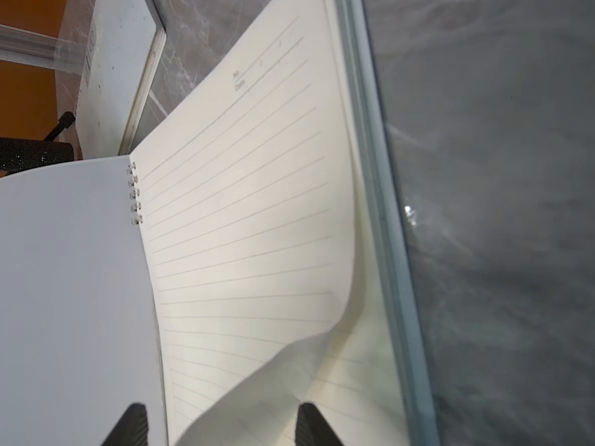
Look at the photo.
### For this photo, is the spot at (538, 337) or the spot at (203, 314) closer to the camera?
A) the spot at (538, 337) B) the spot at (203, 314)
A

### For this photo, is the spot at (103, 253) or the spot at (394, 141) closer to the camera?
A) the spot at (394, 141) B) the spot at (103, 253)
A

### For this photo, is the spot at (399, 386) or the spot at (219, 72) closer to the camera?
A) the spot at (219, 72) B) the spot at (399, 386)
B

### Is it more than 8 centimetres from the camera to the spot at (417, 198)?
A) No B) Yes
B

